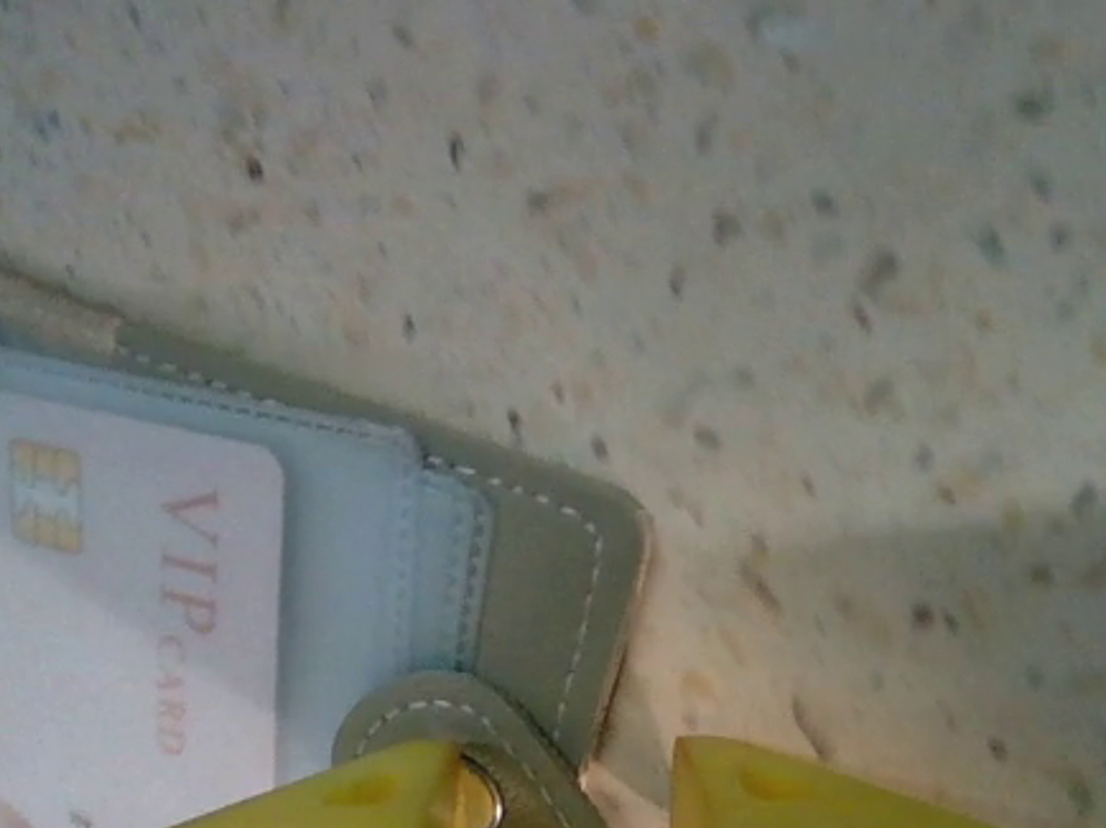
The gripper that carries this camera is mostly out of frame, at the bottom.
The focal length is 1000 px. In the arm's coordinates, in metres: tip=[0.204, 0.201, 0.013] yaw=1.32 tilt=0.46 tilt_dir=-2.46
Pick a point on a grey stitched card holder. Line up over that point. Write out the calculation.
Grey stitched card holder: pixel (567, 559)
Spot straight below the gripper: (566, 788)
Offset right in the image: about -0.001 m
Offset up in the image: about 0.021 m
Image right, in the arm's axes = (cos(yaw), sin(yaw)) = (cos(1.32), sin(1.32)) = (0.248, 0.969)
Image up, in the arm's axes = (-sin(yaw), cos(yaw)) = (-0.969, 0.248)
Move = offset right * image right + offset up * image up = -0.001 * (0.248, 0.969) + 0.021 * (-0.969, 0.248) = (-0.021, 0.004) m
New position = tip + move = (0.204, 0.201) + (-0.021, 0.004) = (0.183, 0.205) m
Length of the move = sqrt((-0.021)^2 + 0.004^2) = 0.021 m
Lined up before moving (within 0.02 m)? 0.021 >= 0.02, so no
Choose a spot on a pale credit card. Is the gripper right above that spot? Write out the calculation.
Pale credit card: pixel (70, 566)
Spot straight below the gripper: (566, 788)
Offset right in the image: about -0.056 m
Offset up in the image: about 0.017 m
Image right, in the arm's axes = (cos(yaw), sin(yaw)) = (cos(1.32), sin(1.32)) = (0.248, 0.969)
Image up, in the arm's axes = (-sin(yaw), cos(yaw)) = (-0.969, 0.248)
Move = offset right * image right + offset up * image up = -0.056 * (0.248, 0.969) + 0.017 * (-0.969, 0.248) = (-0.030, -0.050) m
New position = tip + move = (0.204, 0.201) + (-0.030, -0.050) = (0.174, 0.151) m
Length of the move = sqrt((-0.030)^2 + (-0.050)^2) = 0.058 m
Lined up (within 0.02 m)? 0.058 >= 0.02, so no
